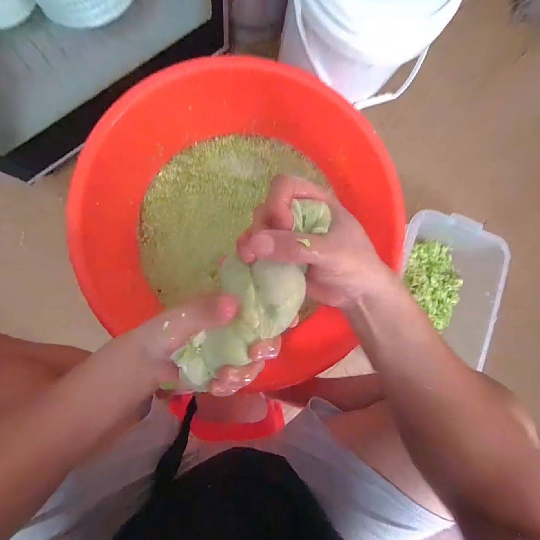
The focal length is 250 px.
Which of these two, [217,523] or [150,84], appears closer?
[217,523]

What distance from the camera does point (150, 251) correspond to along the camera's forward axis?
0.64 m

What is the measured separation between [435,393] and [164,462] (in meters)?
0.36

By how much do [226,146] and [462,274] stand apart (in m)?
0.70

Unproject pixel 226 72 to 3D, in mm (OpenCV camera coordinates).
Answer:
(-91, -410, 516)

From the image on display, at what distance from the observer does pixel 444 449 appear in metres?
0.24

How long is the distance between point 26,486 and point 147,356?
155 millimetres

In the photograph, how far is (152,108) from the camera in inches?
20.09

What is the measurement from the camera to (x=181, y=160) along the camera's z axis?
643 mm

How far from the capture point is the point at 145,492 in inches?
12.98

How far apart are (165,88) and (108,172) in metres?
0.20

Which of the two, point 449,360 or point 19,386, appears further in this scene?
point 19,386

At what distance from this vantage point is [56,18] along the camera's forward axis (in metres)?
0.43

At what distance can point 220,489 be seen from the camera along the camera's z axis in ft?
1.14

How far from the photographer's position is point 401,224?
20.90 inches

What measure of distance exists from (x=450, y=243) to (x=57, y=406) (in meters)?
0.82

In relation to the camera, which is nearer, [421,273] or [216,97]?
[216,97]

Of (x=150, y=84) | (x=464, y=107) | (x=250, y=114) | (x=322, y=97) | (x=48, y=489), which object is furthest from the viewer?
(x=464, y=107)

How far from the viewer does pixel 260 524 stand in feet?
1.07

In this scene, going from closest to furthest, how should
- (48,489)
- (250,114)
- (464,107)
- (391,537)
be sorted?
1. (48,489)
2. (391,537)
3. (250,114)
4. (464,107)

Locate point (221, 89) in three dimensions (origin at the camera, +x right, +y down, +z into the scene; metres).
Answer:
(-0.106, -0.398, 0.547)

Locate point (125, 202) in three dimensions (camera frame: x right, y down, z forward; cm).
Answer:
(-32.8, -15.4, 56.4)

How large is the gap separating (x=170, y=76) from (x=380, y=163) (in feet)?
1.50
